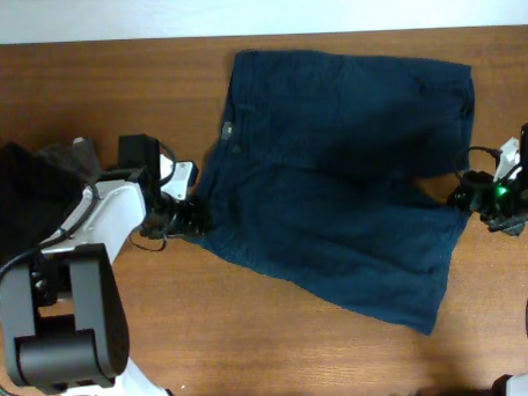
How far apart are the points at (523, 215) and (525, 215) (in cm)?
0.2
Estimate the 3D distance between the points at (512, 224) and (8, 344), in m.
0.684
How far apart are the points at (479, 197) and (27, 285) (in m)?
0.617
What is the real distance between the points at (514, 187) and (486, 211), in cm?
6.5
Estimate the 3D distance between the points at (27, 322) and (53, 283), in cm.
4.7
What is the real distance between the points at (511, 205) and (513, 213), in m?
0.016
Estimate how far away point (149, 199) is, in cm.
69.5
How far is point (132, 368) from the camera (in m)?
0.594
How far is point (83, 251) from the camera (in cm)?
48.3
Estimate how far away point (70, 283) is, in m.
0.509
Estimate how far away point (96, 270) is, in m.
0.475
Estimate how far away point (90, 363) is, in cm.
47.3
